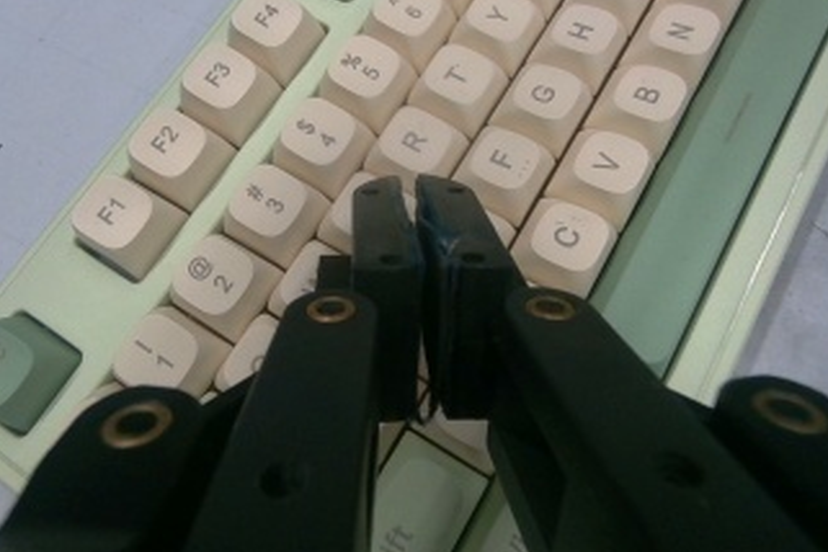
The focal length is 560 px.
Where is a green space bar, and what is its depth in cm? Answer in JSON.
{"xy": [646, 295], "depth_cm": 10.6}
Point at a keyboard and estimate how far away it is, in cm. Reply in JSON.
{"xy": [620, 86], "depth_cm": 12.0}
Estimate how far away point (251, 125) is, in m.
0.129
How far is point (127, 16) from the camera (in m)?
0.190
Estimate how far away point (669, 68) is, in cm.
12.3
